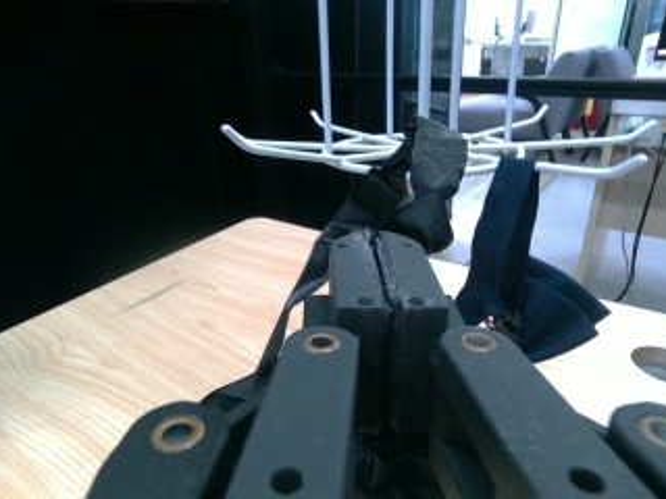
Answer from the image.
Input: is the camera less than 200 mm away from pixel (x=132, y=354)
Format: JSON
Output: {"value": false}
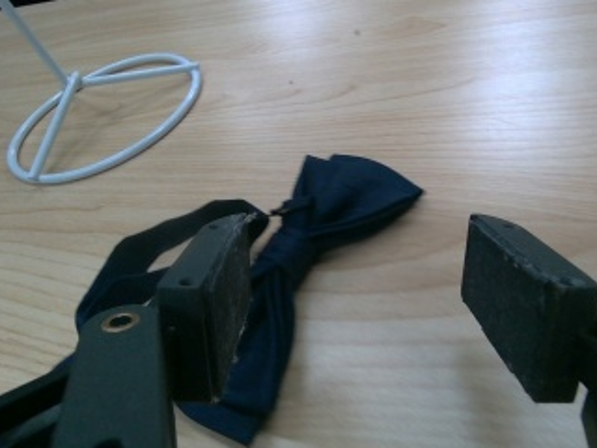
Input: is the camera less than 240 mm away from pixel (x=79, y=271)
Format: JSON
Output: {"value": true}
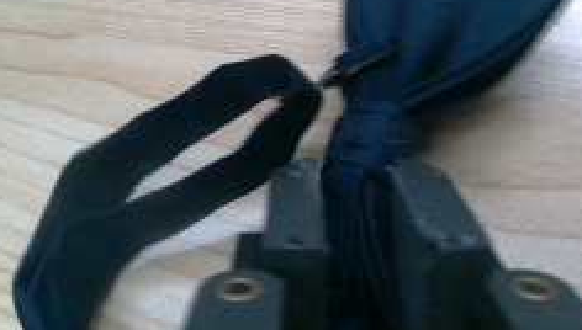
Input: is the camera less than 58 mm away from pixel (x=284, y=65)
Format: JSON
Output: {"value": false}
